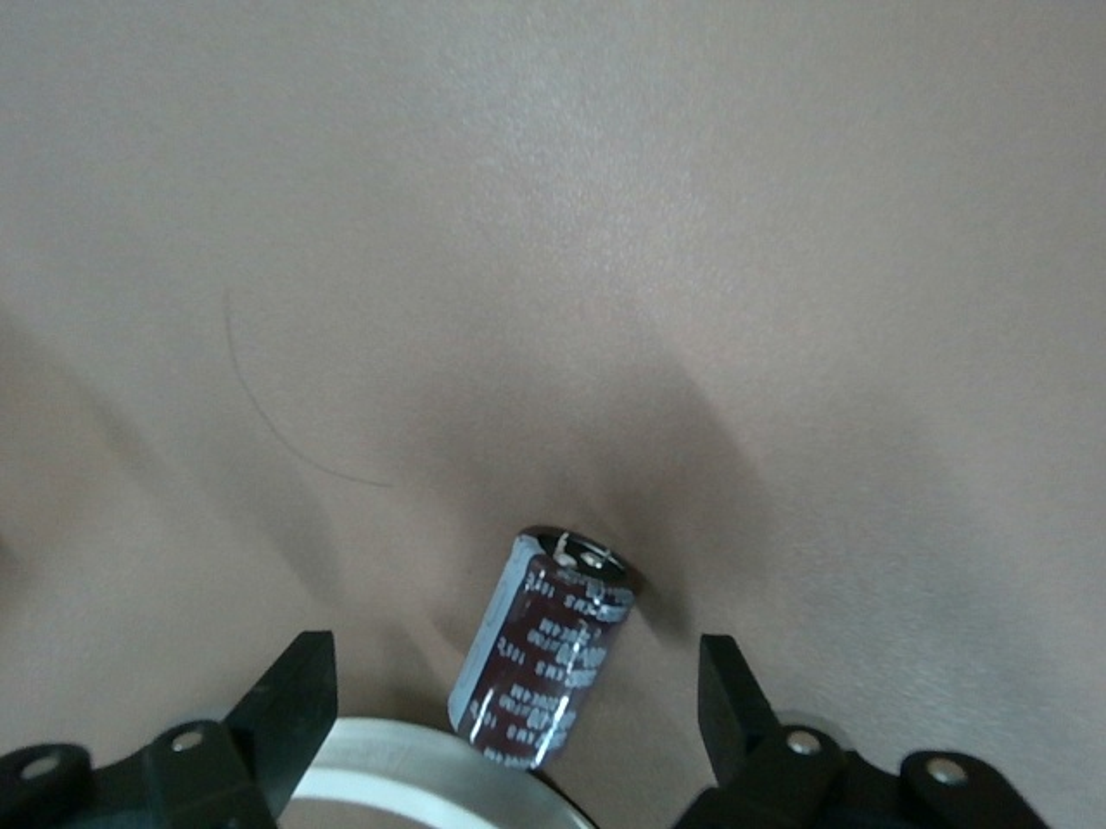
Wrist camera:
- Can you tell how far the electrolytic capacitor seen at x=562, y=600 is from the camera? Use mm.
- Its depth is about 140 millimeters.
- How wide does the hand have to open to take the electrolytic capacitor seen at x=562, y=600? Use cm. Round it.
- Maybe 3 centimeters.
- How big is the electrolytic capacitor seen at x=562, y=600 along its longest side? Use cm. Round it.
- It measures roughly 5 centimeters.
